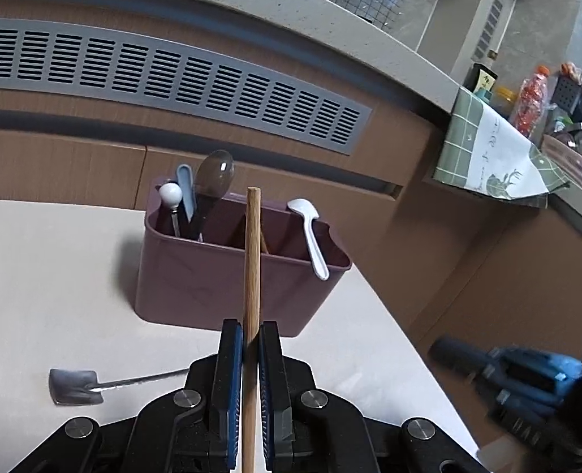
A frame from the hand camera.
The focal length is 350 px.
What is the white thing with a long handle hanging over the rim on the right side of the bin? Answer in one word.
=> Spoon
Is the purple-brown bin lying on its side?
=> No, it is standing upright.
How far is the white spoon seen at (x=313, y=246) from where the picture was taken? Round it. Use a full sentence.
=> As far as I can tell, the white spoon seen at (x=313, y=246) is 0.31 metres from the camera.
How much distance separates the camera from the shovel spoon seen at (x=74, y=386)? Round it. Use a full sentence.
=> The shovel spoon seen at (x=74, y=386) appears at a camera distance of 0.21 metres.
From the camera, how far is the vent grille seen at (x=133, y=82)? Round it. Use a full sentence.
=> The camera depth at the vent grille seen at (x=133, y=82) is 0.32 metres.
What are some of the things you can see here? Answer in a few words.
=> Utensils, a holder, a vent, a bottle and a cloth
what depth is the caddy seen at (x=190, y=286) at
Round it. Use a full sentence.
=> Relative to the camera, the caddy seen at (x=190, y=286) sits at a depth of 0.28 metres.
